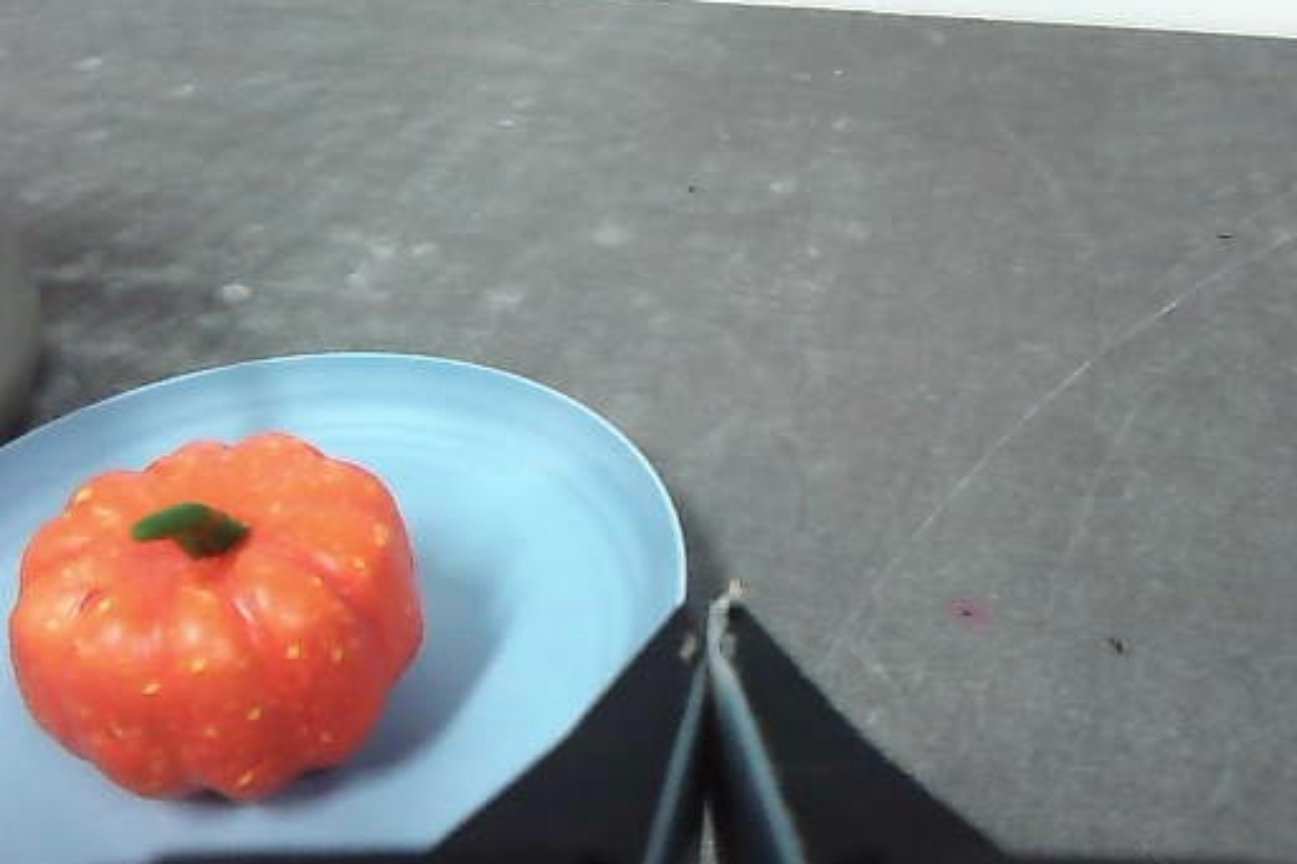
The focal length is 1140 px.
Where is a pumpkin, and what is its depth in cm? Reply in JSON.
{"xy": [219, 624], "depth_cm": 21.8}
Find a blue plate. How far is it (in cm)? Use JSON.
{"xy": [545, 530], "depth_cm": 31.3}
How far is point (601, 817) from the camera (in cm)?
8.3
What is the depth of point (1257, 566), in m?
0.308
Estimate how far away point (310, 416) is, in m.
0.343
